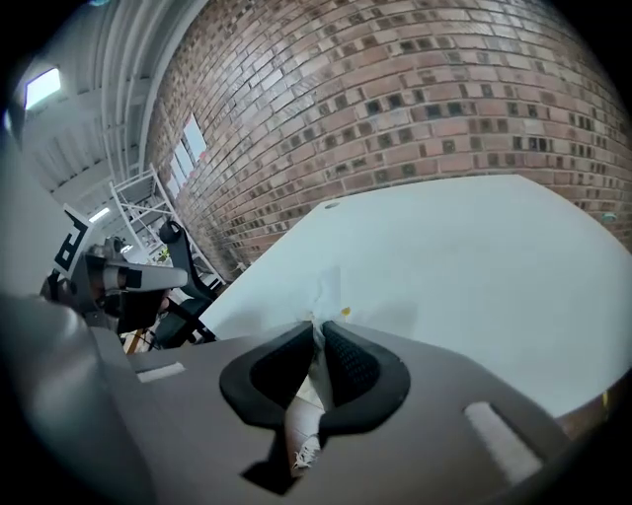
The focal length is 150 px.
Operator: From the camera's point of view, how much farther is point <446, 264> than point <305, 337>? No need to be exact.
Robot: Approximately 5 centimetres.
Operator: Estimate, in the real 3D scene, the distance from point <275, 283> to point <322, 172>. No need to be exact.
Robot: Approximately 51 centimetres.
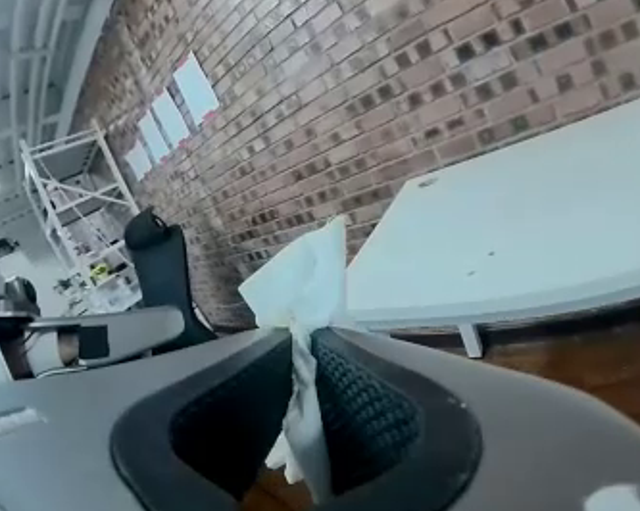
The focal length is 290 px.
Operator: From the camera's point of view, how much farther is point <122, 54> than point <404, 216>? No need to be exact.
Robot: Approximately 58 centimetres.
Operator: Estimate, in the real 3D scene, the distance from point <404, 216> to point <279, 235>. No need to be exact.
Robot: Approximately 79 centimetres.
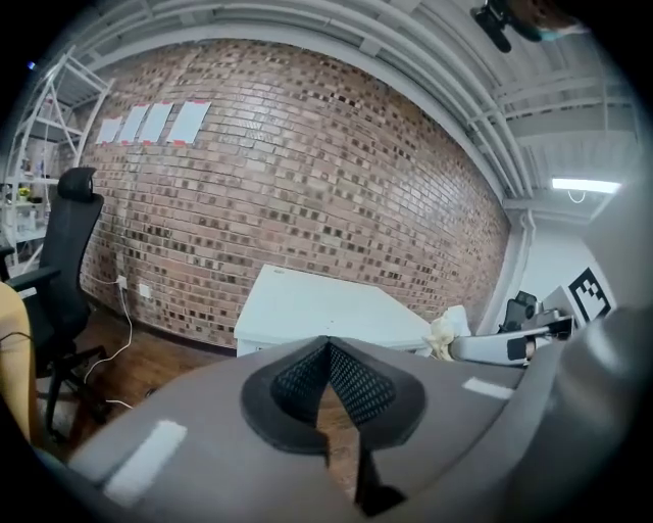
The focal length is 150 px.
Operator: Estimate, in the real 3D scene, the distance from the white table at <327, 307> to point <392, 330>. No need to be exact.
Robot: Approximately 26 centimetres.
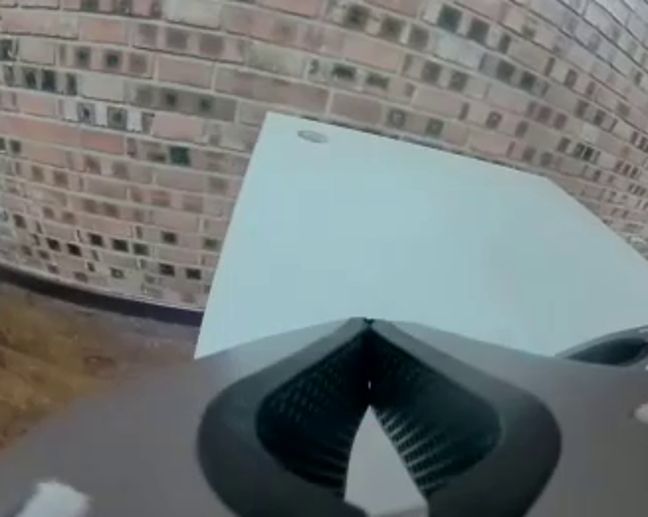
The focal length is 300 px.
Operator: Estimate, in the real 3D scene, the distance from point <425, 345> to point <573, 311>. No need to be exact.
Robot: Approximately 33 centimetres.
